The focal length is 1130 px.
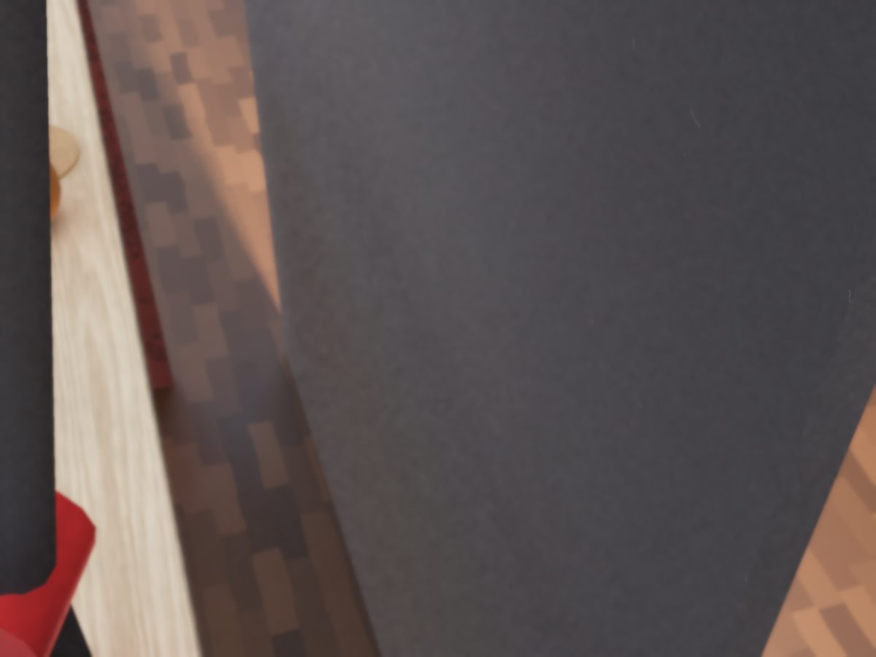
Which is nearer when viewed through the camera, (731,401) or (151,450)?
(731,401)

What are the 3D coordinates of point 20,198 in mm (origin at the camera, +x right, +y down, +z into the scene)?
(-109, -34, 294)

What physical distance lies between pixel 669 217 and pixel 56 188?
0.607 meters

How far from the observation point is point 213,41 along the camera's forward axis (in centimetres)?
248.2

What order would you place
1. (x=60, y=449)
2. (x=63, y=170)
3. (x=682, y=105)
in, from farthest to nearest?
(x=63, y=170)
(x=60, y=449)
(x=682, y=105)

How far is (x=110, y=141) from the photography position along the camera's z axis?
1.428 metres

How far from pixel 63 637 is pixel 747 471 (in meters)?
0.289

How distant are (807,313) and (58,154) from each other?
2.554 ft

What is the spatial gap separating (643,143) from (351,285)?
0.674 metres

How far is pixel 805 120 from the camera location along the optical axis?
293 millimetres

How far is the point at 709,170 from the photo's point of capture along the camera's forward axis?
348 mm

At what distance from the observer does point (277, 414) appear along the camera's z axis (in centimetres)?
171.0

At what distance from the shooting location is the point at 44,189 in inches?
11.97

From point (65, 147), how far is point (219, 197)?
3.732 feet

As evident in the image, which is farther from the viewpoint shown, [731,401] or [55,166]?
[55,166]

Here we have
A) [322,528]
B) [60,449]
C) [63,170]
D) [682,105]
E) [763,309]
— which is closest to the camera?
[763,309]

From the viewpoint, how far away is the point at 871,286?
28.9 centimetres

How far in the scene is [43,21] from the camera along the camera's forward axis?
26.9cm

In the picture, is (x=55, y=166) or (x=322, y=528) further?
(x=322, y=528)

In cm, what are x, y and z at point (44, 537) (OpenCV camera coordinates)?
(-14.5, 7.7, 41.5)

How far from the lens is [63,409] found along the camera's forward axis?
752mm

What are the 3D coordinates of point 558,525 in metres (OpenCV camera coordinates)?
(0.062, 0.101, 0.579)

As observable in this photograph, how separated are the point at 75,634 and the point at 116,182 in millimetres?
1074
